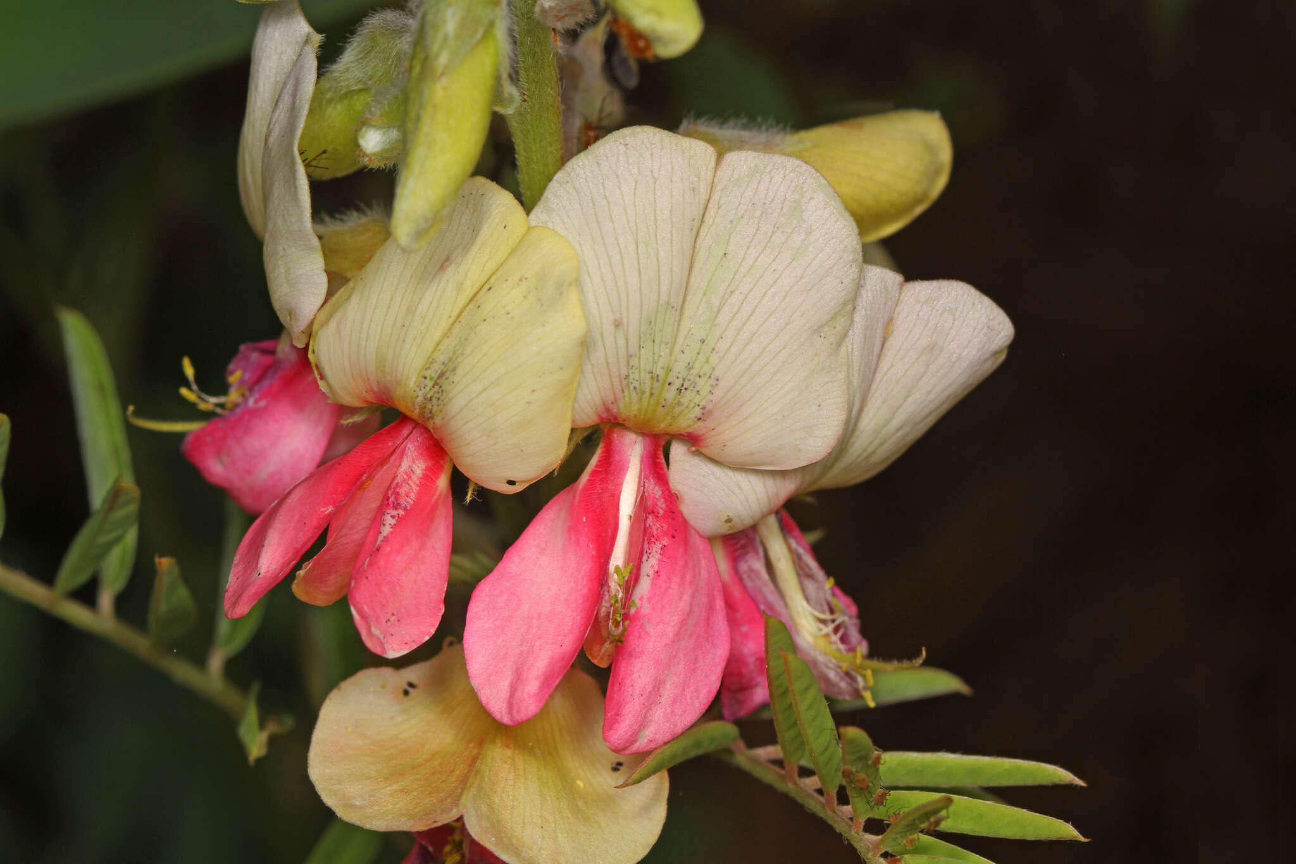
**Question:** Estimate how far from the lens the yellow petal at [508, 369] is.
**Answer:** 6.5 cm

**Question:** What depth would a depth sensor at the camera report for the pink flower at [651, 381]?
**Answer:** 6.8 cm

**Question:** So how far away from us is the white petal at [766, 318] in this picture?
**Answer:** 6.6 cm

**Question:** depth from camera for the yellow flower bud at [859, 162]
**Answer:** 7.6 cm

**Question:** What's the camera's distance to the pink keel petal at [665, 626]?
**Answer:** 6.6 cm

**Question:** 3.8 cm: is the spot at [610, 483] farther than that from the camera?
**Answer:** yes

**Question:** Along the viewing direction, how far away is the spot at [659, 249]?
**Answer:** 6.5 cm

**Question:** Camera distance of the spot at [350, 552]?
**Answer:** 6.8 cm

